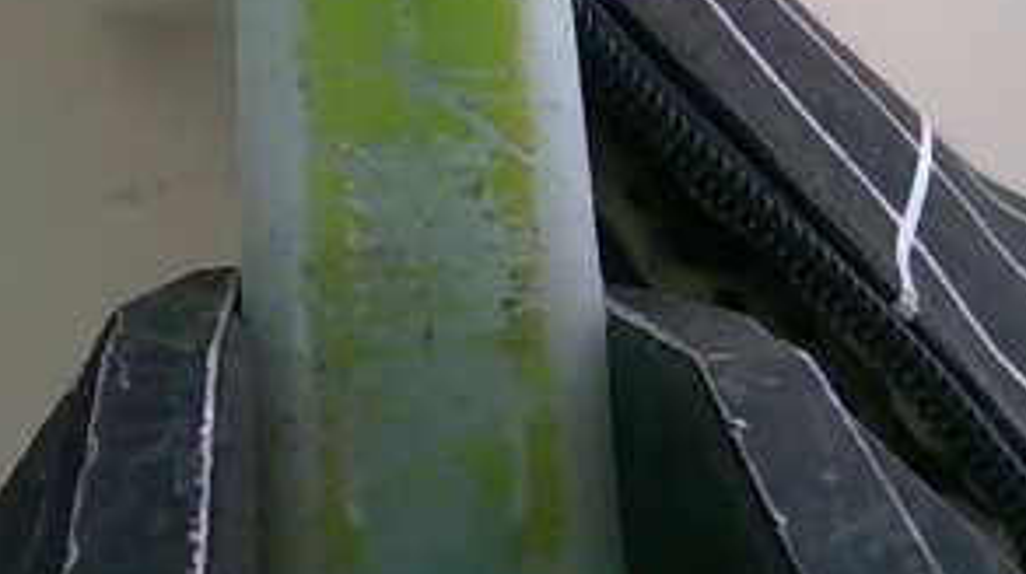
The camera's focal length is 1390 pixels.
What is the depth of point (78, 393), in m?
0.078
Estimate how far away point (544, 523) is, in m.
0.084
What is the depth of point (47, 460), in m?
0.072
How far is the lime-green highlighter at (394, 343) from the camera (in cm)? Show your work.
True span: about 2.3 cm
Edges: (254, 348), (604, 337)
Span in the image = sqrt((604 - 254)^2 + (348 - 337)^2) = 350 px
Distance from the camera = focal length * true span / span in the image = 1390 * 2.3 / 350 = 9.1 cm
